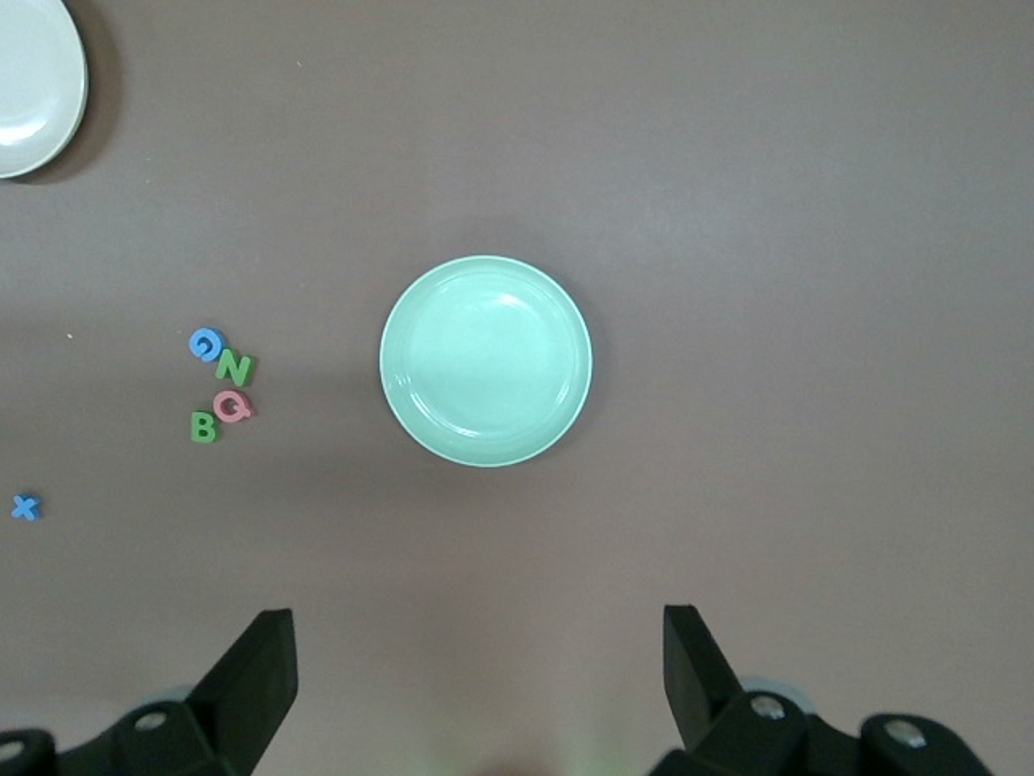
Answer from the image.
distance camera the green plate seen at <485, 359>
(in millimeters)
About 605 mm

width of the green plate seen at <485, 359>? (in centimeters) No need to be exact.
About 20 cm

